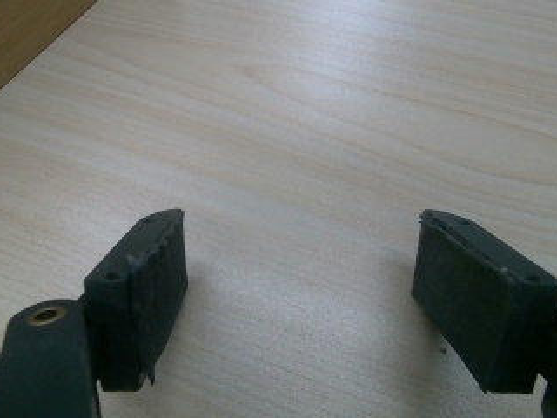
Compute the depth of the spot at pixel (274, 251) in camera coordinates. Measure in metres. The camera is 0.112 metres from the spot at pixel (274, 251).
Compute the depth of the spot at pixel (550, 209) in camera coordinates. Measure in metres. The camera is 0.123 metres from the spot at pixel (550, 209).
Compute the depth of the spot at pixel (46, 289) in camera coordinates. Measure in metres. The camera is 0.104 metres from the spot at pixel (46, 289).
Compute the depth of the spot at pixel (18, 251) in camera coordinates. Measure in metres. The camera is 0.109 metres from the spot at pixel (18, 251).
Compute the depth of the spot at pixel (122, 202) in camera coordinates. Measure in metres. The camera is 0.119 metres from the spot at pixel (122, 202).
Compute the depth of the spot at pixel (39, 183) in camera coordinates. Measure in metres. The camera is 0.121 metres from the spot at pixel (39, 183).
